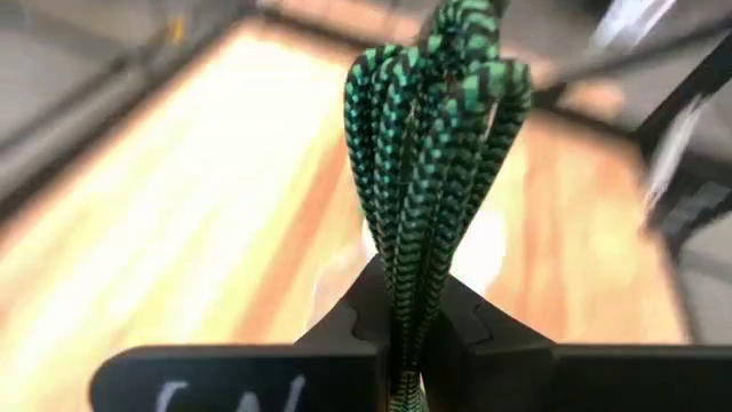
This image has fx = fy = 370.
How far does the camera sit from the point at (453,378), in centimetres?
7 cm
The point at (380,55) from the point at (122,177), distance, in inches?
18 in
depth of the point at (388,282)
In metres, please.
0.08 m
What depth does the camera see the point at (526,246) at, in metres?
0.47 m
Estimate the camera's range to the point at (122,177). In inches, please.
16 in
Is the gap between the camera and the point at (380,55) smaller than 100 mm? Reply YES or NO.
YES
